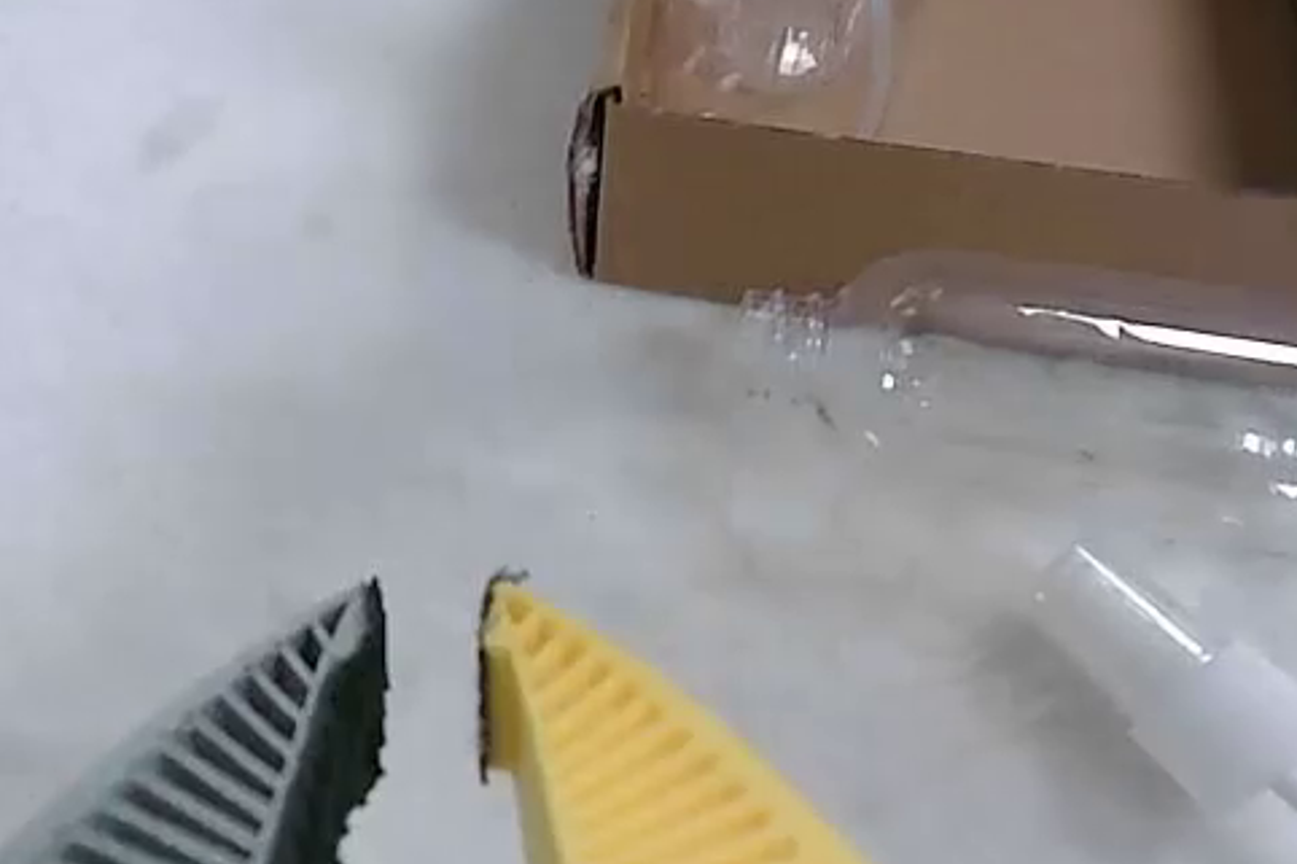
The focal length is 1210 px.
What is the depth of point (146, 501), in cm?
25.2
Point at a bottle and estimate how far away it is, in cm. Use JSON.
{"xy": [1045, 370], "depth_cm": 25.3}
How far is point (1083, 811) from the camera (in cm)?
20.7
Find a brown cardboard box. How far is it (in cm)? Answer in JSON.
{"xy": [1109, 95], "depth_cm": 29.1}
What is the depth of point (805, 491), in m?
0.244
